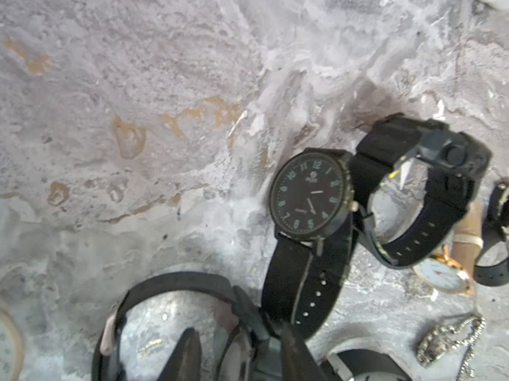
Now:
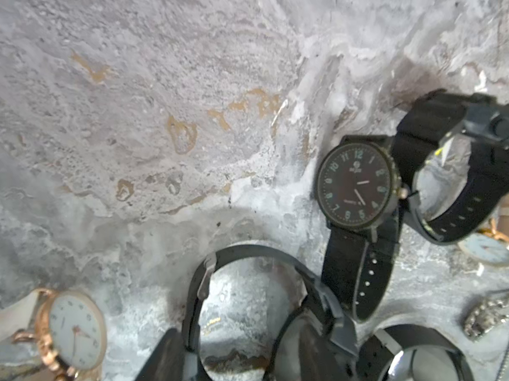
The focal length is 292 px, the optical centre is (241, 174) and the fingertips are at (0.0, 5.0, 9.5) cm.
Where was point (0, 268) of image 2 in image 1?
out of view
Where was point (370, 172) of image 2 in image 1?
[325, 183]
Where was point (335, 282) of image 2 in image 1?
[276, 296]
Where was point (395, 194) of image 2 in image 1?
[346, 205]
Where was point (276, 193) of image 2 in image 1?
[230, 207]
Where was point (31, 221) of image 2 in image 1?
out of view
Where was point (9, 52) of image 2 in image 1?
out of view
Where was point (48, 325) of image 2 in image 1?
out of view
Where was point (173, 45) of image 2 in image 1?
[125, 42]
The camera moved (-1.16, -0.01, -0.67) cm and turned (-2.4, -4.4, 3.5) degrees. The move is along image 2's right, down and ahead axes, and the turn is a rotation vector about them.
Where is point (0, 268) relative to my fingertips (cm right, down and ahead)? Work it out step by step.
Same point in image 1: out of view, so can't triangulate
Estimated depth ≈ 11.2 cm
Right of the camera ≈ -9.2 cm
Down from the camera ≈ 3.4 cm
Offset = (right, down, depth) - fingertips = (-9.2, 3.4, 11.2) - (0.0, 5.0, 9.5) = (-9.2, -1.6, 1.7) cm
If I closed now, would that point be between the fingertips? no
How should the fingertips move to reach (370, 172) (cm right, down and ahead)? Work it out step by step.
Same point in image 1: (325, 183)
Lens distortion: small
With the camera's turn undone = (325, 183) rotated by (2.4, 4.4, -3.5) degrees = (350, 165)
Disparity in x = 350 - 370 = -20 px
Pixels from centre = 350 - 241 = 109 px
Depth = (focal length · move right - pixels from centre · move ahead) / disparity = (292 · (-1.16) - 109 · (-0.67)) / (-20) = (-338.72 - (-73.03)) / (-20) = -265.69 / (-20) = 13.3 cm
Right of the camera = (x - centre x) · depth / focal length = (370 - 241) · 13.3 / 292 = 5.9 cm
Down from the camera = (y - centre y) · depth / focal length = (172 - 174) · 13.3 / 292 = -0.1 cm
Offset = (right, down, depth) - fingertips = (5.9, -0.1, 13.3) - (0.0, 5.0, 9.5) = (5.9, -5.1, 3.8) cm
If I closed now, would that point be between the fingertips? no
